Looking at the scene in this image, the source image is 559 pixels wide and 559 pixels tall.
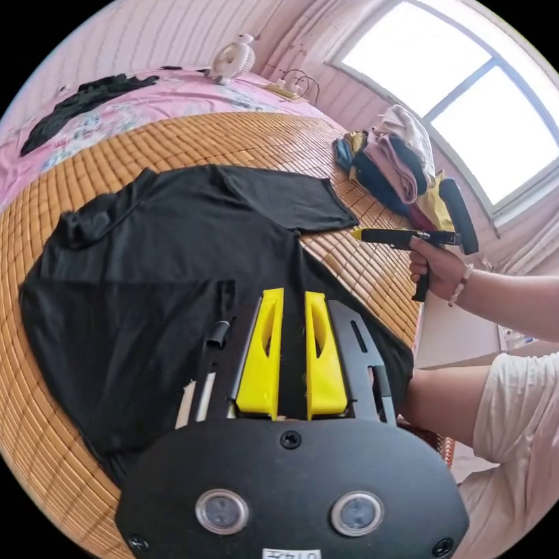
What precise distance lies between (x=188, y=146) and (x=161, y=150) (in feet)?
0.217

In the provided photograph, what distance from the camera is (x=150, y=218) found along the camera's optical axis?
10.34 inches

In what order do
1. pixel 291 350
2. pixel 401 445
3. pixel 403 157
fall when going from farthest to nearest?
1. pixel 403 157
2. pixel 291 350
3. pixel 401 445

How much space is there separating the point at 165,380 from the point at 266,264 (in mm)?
221

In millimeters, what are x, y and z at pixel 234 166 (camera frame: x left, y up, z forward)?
(105, 253, 386)

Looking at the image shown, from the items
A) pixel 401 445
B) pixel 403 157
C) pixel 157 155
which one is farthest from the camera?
pixel 403 157

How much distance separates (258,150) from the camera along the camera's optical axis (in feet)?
1.539

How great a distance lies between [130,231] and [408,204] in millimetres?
840

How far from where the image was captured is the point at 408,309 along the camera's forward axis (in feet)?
1.411

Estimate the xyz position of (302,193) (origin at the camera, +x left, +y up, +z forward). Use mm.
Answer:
(-54, 215, 451)

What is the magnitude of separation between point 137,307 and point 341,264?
36.9 cm

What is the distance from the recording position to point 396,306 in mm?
411

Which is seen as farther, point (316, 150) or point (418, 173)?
point (316, 150)

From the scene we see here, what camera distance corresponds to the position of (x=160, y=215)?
27.3 centimetres

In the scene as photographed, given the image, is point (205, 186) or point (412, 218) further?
point (412, 218)

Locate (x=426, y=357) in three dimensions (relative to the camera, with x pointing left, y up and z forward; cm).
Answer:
(-121.1, -64.3, 120.1)

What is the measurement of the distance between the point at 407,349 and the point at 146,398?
49.0 cm

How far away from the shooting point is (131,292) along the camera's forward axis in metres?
0.209

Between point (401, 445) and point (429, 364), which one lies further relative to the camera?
point (429, 364)

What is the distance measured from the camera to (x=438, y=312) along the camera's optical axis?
1.412m

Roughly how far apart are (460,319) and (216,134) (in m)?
1.975

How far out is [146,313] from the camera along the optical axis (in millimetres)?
207

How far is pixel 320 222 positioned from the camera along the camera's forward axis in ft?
1.364
